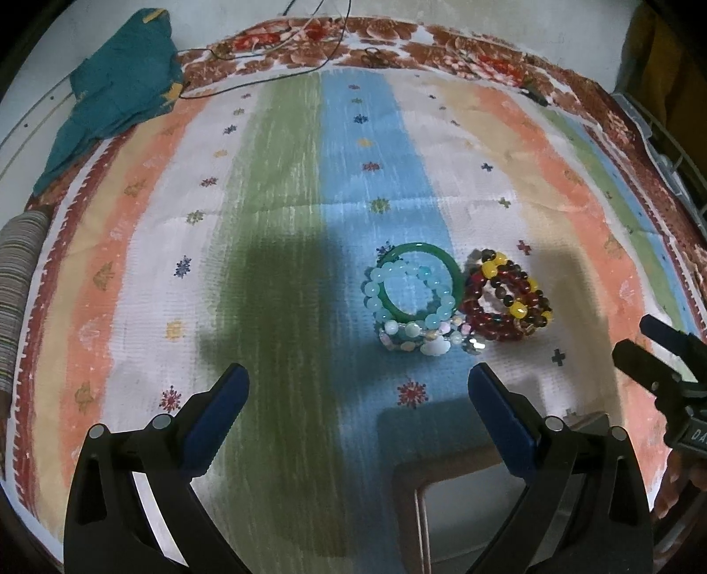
[INFO] nearer of the surface at column 135, row 391 and the surface at column 158, row 459: The surface at column 158, row 459
[INFO] depth order the surface at column 483, row 367 vs the surface at column 267, row 460 - farther: The surface at column 267, row 460
[INFO] the surface at column 537, row 144 distance to camera: 34.3 cm
[INFO] camera-to-surface at column 557, row 183 distance: 29.6 cm
[INFO] distance from camera to the surface at column 443, row 195: 26.2 cm
